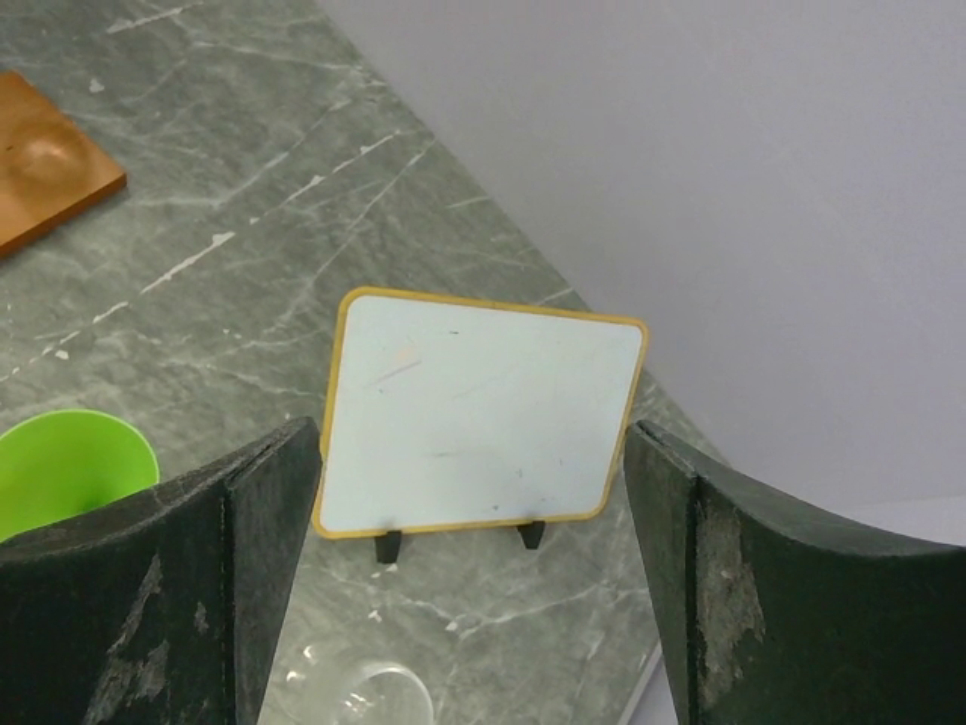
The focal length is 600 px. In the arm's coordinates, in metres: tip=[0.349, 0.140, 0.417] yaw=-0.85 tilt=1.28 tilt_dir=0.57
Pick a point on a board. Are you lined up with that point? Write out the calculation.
Board: pixel (477, 414)
Spot straight below the gripper: (271, 532)
Error right in the picture ≈ 0.147 m
Error up in the picture ≈ 0.098 m
Picture right, in the arm's axes = (cos(yaw), sin(yaw)) = (cos(-0.85), sin(-0.85)) = (0.660, -0.751)
Picture up, in the arm's axes = (-sin(yaw), cos(yaw)) = (0.751, 0.660)
Move = error right * picture right + error up * picture up = 0.147 * (0.660, -0.751) + 0.098 * (0.751, 0.660) = (0.171, -0.046) m
Goal = tip + move = (0.349, 0.140) + (0.171, -0.046) = (0.520, 0.094) m
Length of the move = sqrt(0.171^2 + (-0.046)^2) = 0.177 m
Lined up (within 0.02 m)? 0.177 >= 0.02, so no
